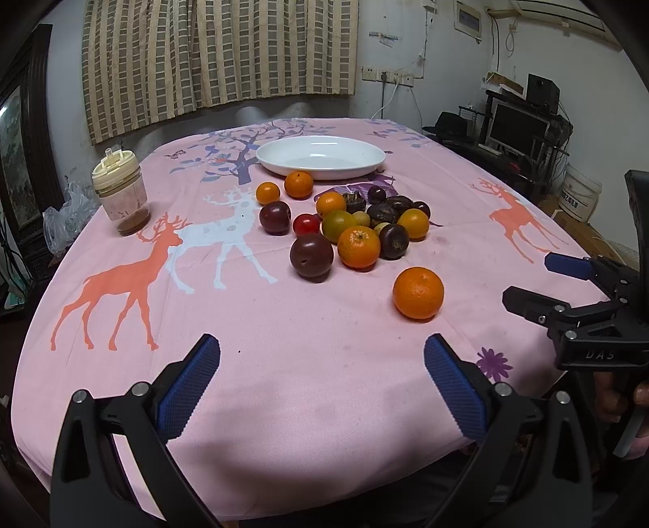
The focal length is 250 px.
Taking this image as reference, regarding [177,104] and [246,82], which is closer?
[177,104]

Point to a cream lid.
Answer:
(115, 169)

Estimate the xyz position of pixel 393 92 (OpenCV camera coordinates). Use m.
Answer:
(0.425, -1.025, 1.161)

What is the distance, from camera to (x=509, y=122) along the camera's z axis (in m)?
1.04

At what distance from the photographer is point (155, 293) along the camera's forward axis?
22.1cm

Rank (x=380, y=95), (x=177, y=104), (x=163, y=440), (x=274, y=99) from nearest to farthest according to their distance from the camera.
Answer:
(x=163, y=440) → (x=177, y=104) → (x=274, y=99) → (x=380, y=95)

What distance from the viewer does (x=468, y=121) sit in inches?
47.63

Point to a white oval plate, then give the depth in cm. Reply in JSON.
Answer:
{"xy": [320, 157], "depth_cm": 49.9}

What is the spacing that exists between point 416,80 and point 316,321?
1.61 metres

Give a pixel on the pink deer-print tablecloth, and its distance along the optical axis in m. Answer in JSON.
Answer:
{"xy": [121, 293], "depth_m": 0.217}

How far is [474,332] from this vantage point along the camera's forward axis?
18.0cm

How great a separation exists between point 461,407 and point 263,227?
0.27m

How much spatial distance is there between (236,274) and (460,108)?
5.689 ft

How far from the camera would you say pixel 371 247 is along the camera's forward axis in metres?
0.24

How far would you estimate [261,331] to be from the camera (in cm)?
19.5

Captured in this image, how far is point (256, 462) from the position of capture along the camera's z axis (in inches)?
4.59

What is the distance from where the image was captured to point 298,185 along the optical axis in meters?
0.35

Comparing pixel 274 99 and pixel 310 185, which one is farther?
pixel 274 99

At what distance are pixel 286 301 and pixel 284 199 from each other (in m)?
0.20

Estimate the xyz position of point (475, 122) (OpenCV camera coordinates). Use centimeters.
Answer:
(100.6, -94.4, 119.9)
